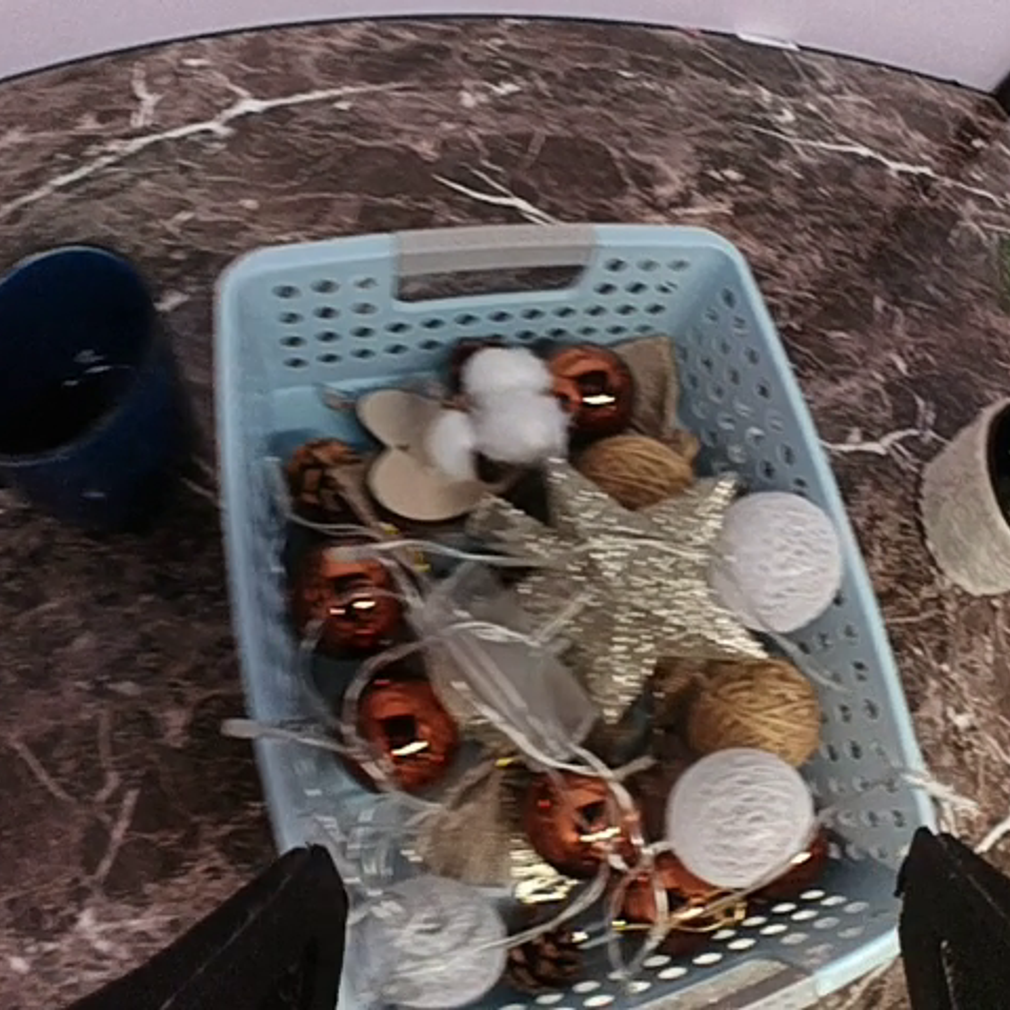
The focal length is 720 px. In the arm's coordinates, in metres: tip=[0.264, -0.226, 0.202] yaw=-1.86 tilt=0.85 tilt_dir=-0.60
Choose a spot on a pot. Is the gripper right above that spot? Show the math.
Pot: at (992, 552)
Going straight down, the gripper lands at: (466, 823)
Gap right in the image ≈ 0.250 m
Gap up in the image ≈ 0.117 m
Image right, in the arm's axes = (cos(yaw), sin(yaw)) = (cos(-1.86), sin(-1.86)) = (-0.285, -0.958)
Image up, in the arm's axes = (-sin(yaw), cos(yaw)) = (0.958, -0.285)
Move = gap right × image right + gap up × image up = 0.250 × (-0.285, -0.958) + 0.117 × (0.958, -0.285) = (0.041, -0.273) m
New position = tip + move = (0.264, -0.226) + (0.041, -0.273) = (0.305, -0.499) m
Length of the move = √(0.041² + (-0.273)²) = 0.276 m
Lined up (within 0.02 m)? 0.276 ≥ 0.02, so no
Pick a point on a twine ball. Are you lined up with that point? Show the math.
Twine ball: at (758, 703)
Going straight down, the gripper lands at: (466, 823)
Gap right in the image ≈ 0.100 m
Gap up in the image ≈ 0.045 m
Image right, in the arm's axes = (cos(yaw), sin(yaw)) = (cos(-1.86), sin(-1.86)) = (-0.285, -0.958)
Image up, in the arm's axes = (-sin(yaw), cos(yaw)) = (0.958, -0.285)
Move = gap right × image right + gap up × image up = 0.100 × (-0.285, -0.958) + 0.045 × (0.958, -0.285) = (0.015, -0.109) m
New position = tip + move = (0.264, -0.226) + (0.015, -0.109) = (0.279, -0.335) m
Length of the move = √(0.015² + (-0.109)²) = 0.110 m
Lined up (within 0.02 m)? 0.110 ≥ 0.02, so no
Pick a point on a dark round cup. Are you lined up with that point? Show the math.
Dark round cup: at (66, 384)
Going straight down, the gripper lands at: (466, 823)
Gap right in the image ≈ -0.187 m
Gap up in the image ≈ 0.158 m
Image right, in the arm's axes = (cos(yaw), sin(yaw)) = (cos(-1.86), sin(-1.86)) = (-0.285, -0.958)
Image up, in the arm's axes = (-sin(yaw), cos(yaw)) = (0.958, -0.285)
Move = gap right × image right + gap up × image up = -0.187 × (-0.285, -0.958) + 0.158 × (0.958, -0.285) = (0.205, 0.134) m
New position = tip + move = (0.264, -0.226) + (0.205, 0.134) = (0.469, -0.092) m
Length of the move = √(0.205² + 0.134²) = 0.245 m
Lined up (within 0.02 m)? 0.245 ≥ 0.02, so no
